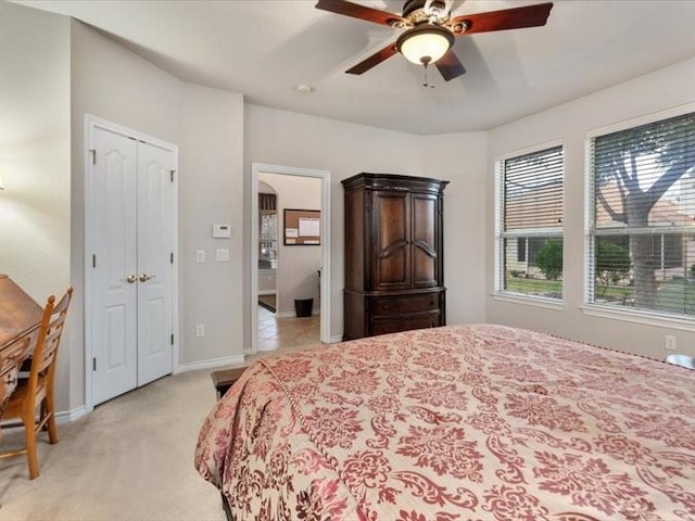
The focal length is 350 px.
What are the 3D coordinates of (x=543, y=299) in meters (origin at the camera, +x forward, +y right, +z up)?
(3.97, 2.25, -0.44)

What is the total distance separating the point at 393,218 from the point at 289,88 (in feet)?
5.71

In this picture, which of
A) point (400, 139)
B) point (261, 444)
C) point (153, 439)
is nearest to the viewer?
point (261, 444)

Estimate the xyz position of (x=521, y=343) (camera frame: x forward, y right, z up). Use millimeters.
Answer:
(1837, 925, -441)

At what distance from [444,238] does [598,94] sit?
86.1 inches

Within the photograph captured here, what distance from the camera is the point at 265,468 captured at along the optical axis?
3.31 feet

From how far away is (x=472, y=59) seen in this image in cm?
286

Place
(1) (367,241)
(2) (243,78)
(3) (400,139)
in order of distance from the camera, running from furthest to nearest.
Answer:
(3) (400,139) > (1) (367,241) > (2) (243,78)

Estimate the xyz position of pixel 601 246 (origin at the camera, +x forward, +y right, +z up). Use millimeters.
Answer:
(3488, 2555, 137)

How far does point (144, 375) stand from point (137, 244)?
1.14m

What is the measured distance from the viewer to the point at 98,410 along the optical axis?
8.44ft

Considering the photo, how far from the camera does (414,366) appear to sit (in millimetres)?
1478

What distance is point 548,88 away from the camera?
3355mm

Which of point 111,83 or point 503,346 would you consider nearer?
point 503,346

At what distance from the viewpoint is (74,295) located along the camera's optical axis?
97.0 inches

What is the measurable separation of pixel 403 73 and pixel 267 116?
164 centimetres

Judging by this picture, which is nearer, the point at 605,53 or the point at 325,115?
the point at 605,53

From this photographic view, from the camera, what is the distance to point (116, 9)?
2.30 meters

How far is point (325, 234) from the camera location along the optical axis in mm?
4250

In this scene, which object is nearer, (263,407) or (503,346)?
(263,407)

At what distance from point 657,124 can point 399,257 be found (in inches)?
103

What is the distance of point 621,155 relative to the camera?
3.30 m

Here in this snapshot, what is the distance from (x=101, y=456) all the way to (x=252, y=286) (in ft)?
6.75
